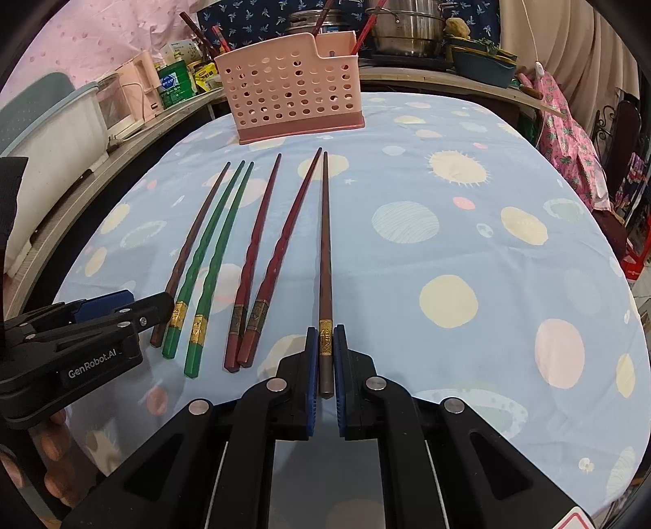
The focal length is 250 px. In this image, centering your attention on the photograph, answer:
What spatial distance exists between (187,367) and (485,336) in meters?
0.17

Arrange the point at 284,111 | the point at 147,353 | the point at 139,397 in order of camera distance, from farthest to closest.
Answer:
the point at 284,111
the point at 147,353
the point at 139,397

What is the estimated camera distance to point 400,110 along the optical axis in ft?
1.12

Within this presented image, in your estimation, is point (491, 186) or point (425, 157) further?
point (425, 157)

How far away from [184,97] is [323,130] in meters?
0.68

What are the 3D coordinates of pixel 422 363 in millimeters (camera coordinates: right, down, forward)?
(47, 44, 113)

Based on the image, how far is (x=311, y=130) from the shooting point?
0.992 ft

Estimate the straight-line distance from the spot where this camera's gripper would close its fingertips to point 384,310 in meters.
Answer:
0.03

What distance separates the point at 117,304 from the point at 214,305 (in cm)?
8.8

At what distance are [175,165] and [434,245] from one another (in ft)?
1.32

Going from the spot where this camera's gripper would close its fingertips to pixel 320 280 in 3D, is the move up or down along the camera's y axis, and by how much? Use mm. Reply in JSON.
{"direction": "up", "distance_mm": 33}

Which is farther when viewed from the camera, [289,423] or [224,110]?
[224,110]

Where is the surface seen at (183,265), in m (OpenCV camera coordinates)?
(-0.114, -0.006, 0.178)

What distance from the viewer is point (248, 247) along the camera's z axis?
17.7cm

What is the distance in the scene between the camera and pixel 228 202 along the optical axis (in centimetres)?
22.5

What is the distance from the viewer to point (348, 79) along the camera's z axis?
0.806ft

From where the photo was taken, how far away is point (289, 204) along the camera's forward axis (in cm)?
20.5

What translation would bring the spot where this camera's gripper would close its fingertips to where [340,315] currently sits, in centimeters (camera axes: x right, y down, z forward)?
(0.6, -1.4, 0.7)

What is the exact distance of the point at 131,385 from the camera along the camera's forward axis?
0.12m

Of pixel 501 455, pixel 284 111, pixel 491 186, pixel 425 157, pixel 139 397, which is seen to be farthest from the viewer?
pixel 284 111

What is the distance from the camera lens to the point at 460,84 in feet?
1.50

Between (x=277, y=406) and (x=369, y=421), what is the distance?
2.8 cm

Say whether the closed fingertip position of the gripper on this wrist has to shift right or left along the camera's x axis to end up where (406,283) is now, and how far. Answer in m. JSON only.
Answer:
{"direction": "right", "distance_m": 0.045}

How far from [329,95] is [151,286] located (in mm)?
294

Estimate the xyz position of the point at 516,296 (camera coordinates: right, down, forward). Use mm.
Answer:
(117, 14, 123)

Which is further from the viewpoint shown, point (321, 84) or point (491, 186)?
point (321, 84)

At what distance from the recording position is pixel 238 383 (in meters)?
0.12
